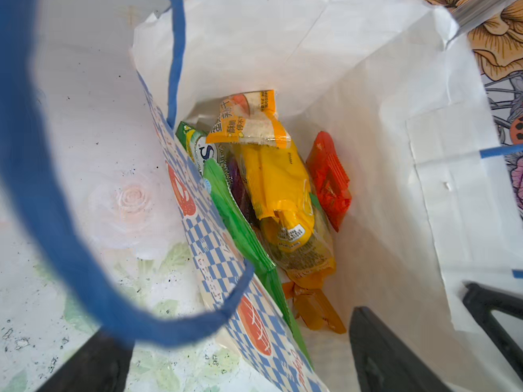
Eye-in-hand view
Query: If the photo is flipped horizontally, on which side of the yellow packet located at x=247, y=123 would the red packet located at x=330, y=178 appear: right or left?
Result: Left.
Query: To keep a tool well away from the red packet located at x=330, y=178, on which side of the yellow packet located at x=247, y=123 should it wait, right or left in the image?
Result: Left.
